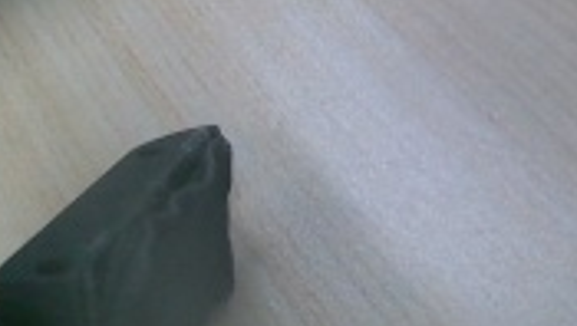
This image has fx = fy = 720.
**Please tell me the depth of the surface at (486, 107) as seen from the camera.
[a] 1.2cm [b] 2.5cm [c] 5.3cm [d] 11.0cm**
[d] 11.0cm

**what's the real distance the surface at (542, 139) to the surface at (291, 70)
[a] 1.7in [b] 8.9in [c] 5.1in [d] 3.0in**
[a] 1.7in

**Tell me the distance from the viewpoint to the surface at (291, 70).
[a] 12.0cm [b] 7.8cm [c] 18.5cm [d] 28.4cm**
[a] 12.0cm

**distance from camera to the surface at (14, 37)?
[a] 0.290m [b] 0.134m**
[b] 0.134m

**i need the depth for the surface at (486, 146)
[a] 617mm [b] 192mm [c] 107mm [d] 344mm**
[c] 107mm

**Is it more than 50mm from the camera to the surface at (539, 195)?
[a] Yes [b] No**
[a] Yes

